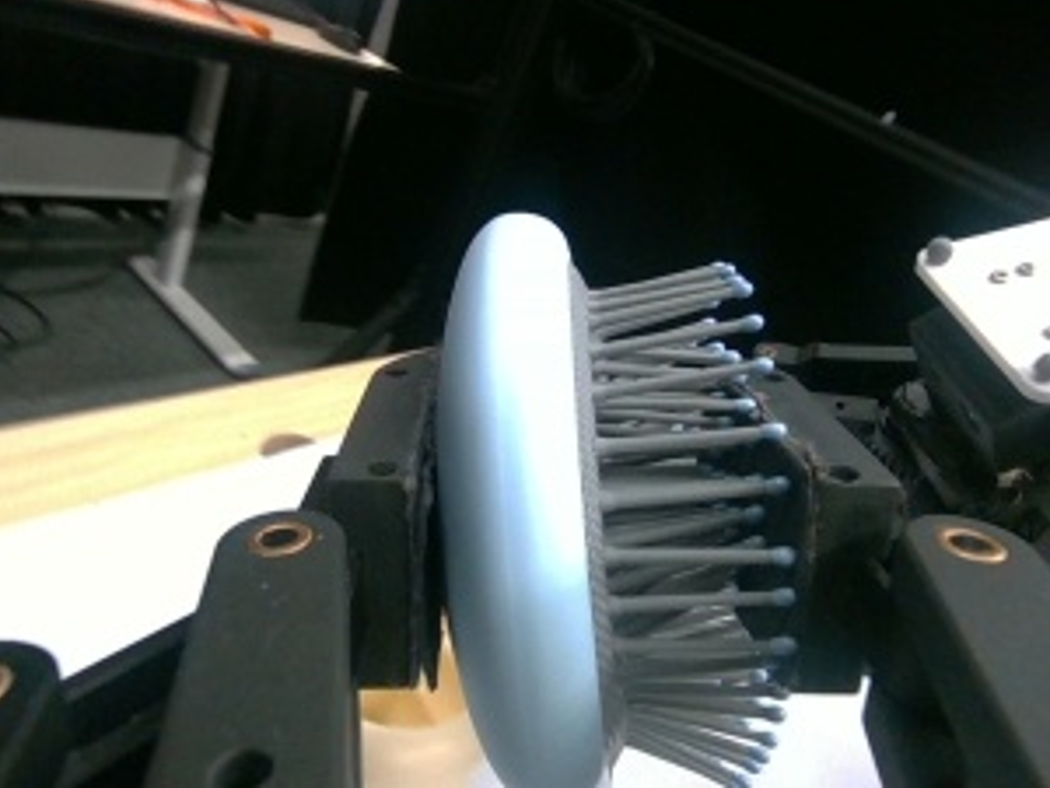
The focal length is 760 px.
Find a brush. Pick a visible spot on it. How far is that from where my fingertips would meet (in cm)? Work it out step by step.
Where the fingertips would meet: pixel (575, 418), depth ~ 11.4 cm
Brush: pixel (638, 558), depth ~ 8.4 cm
Ahead = object depth - fingertip depth = 8.4 - 11.4 = -3.0 cm
Right of the fingertips ~ 0.5 cm
Down from the fingertips ~ 1.4 cm
Straight-line distance = sqrt(ahead**2 + right**2 + down**2) = sqrt((-3.0)**2 + 0.5**2 + 1.4**2) = 3.3 cm
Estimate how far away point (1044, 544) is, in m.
0.203
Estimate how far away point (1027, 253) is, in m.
0.202
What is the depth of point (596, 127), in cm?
140.8
